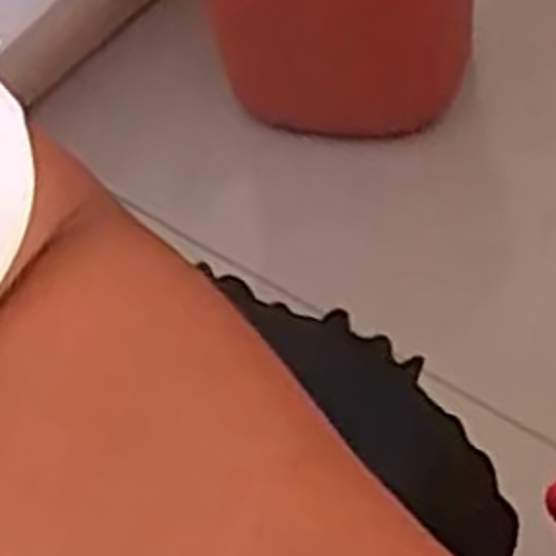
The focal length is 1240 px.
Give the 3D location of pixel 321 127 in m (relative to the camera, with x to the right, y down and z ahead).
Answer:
(0.035, -0.119, 0.978)

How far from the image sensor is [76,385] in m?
0.259

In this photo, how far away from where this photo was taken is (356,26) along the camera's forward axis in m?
0.886

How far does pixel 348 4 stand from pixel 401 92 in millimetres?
89

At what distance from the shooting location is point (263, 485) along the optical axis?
0.242 meters

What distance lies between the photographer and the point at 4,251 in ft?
0.899

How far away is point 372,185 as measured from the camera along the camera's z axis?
176.7cm

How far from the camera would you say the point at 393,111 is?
0.949m

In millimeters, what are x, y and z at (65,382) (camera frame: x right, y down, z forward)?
(-44, 21, 260)

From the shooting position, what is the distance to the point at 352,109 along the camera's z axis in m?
0.951

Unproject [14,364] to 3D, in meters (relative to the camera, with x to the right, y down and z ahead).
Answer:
(-0.055, 0.018, 0.266)

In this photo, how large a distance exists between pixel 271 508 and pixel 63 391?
52 millimetres

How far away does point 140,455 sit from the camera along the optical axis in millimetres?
246

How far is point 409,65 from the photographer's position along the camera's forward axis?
90.7 cm
